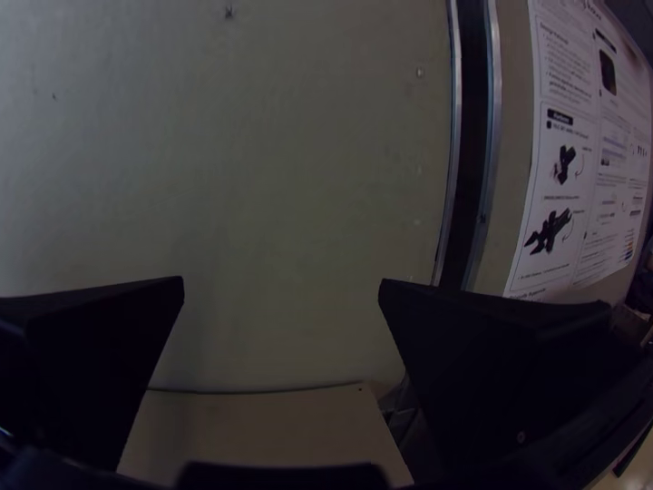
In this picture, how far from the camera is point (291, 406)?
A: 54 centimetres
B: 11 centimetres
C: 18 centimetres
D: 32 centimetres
A
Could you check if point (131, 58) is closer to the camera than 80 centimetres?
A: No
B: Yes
B
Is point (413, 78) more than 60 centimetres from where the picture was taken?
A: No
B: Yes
A
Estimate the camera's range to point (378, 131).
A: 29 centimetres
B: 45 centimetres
B
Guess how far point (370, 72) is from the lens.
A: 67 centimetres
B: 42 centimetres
B
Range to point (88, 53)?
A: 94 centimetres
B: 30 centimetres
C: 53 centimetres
B
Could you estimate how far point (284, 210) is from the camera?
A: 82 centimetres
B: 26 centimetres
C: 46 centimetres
C
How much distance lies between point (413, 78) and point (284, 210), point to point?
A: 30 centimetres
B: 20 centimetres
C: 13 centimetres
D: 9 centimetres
A
